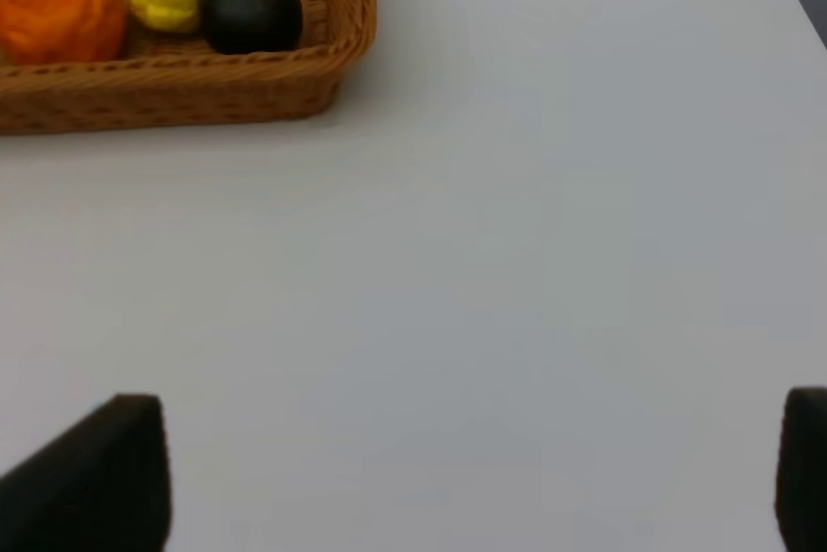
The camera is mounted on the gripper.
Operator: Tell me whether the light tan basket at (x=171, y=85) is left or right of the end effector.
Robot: Left
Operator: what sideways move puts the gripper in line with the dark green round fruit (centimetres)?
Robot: 12.3 cm to the left
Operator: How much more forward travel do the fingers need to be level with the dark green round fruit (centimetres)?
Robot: ~42.3 cm
